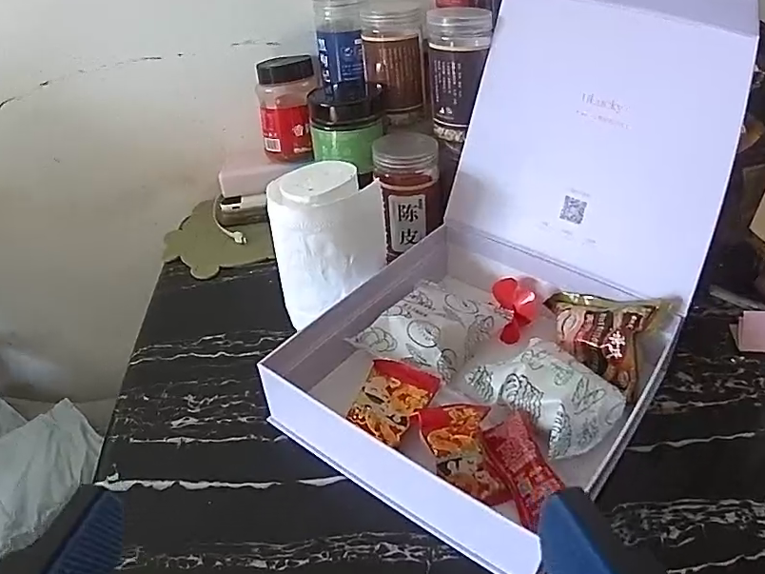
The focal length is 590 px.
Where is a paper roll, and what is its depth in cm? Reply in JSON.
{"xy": [328, 227], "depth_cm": 42.2}
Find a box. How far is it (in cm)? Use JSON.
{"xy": [608, 116], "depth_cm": 39.7}
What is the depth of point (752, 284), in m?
0.480
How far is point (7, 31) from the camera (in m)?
0.553
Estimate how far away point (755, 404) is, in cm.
37.6
